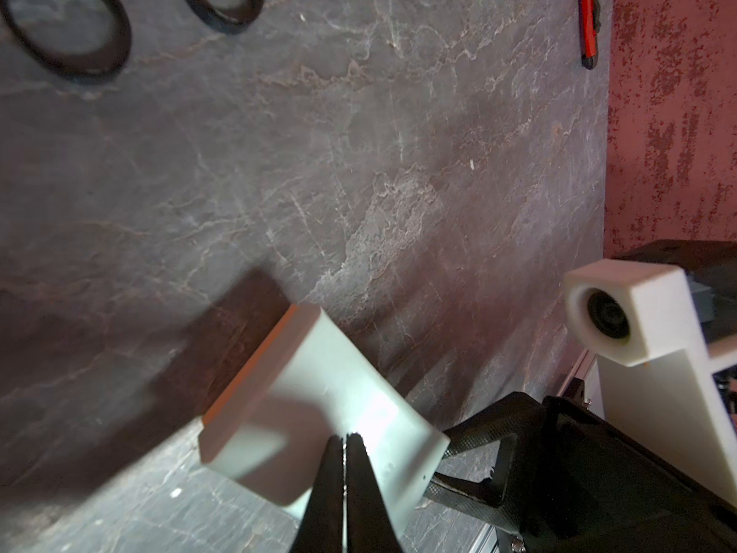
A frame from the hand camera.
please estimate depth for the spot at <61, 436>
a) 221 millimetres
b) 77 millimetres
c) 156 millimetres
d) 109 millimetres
b
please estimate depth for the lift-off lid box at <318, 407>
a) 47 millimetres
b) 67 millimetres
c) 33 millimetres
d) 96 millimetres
d
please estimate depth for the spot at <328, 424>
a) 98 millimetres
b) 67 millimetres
a
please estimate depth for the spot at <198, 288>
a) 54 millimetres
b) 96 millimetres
b
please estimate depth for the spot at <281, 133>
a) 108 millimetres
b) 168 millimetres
a
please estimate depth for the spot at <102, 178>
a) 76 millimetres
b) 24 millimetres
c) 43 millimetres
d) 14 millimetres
a
